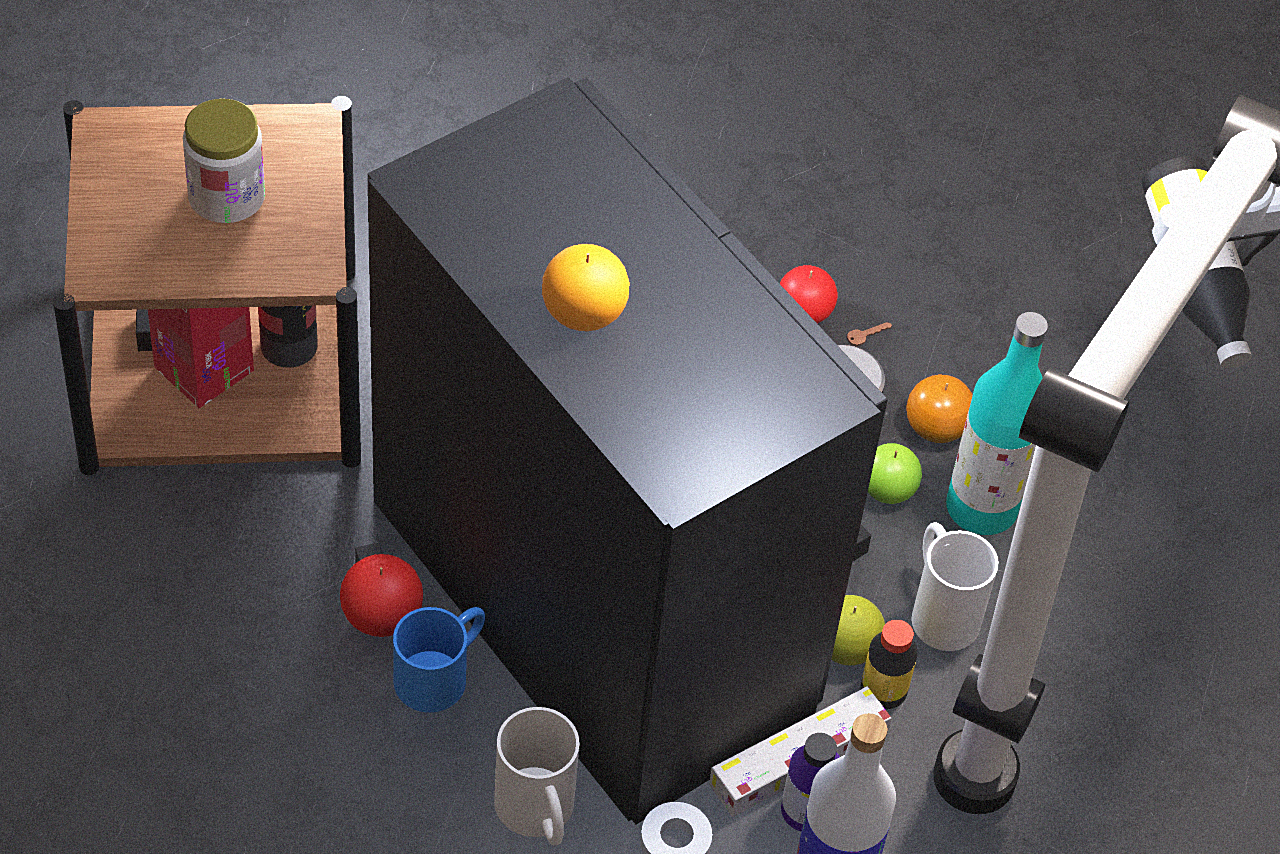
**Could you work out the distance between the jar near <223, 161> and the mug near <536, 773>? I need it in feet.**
2.2

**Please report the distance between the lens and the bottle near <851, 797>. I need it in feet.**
8.3

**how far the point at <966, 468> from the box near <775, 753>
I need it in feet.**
1.2

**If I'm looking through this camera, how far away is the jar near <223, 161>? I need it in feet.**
9.0

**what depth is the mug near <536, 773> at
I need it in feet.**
9.1

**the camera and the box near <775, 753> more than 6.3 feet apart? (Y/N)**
Y

